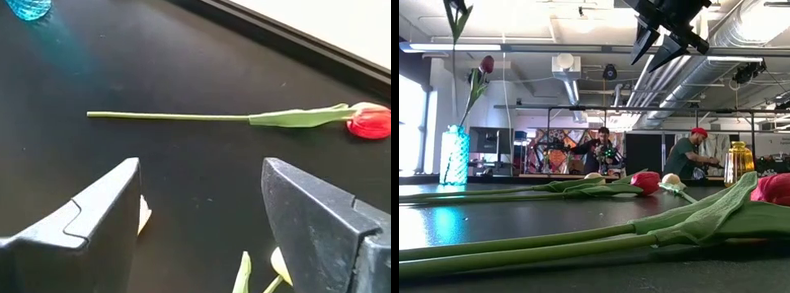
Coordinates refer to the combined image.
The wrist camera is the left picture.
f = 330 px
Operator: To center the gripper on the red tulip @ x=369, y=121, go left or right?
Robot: right
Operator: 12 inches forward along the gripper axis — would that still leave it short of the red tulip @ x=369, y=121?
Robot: no
